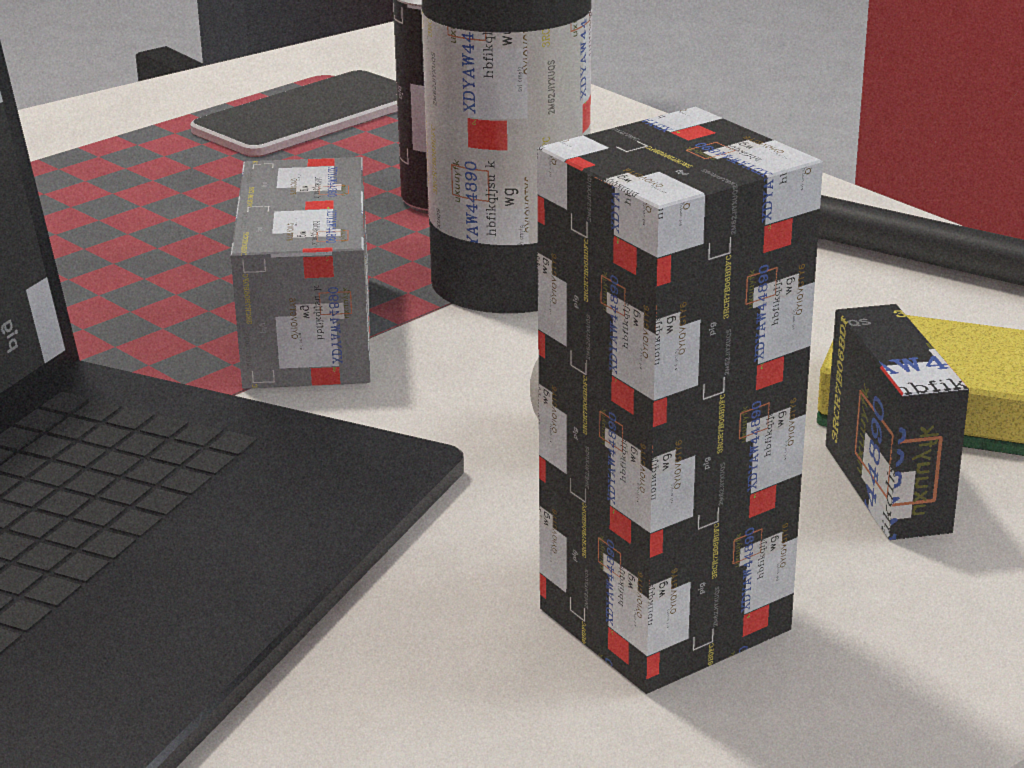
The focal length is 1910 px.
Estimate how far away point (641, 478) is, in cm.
68.6
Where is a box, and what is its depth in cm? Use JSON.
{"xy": [896, 421], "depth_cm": 79.6}
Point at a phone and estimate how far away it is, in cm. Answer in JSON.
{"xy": [300, 114], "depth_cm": 128.1}
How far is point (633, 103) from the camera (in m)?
1.321
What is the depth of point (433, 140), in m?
1.002
